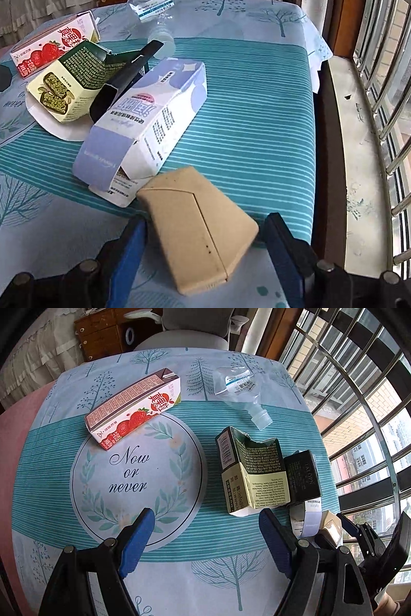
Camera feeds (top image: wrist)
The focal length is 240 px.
The true width of the tan box located at 199,231 is 39 millimetres.
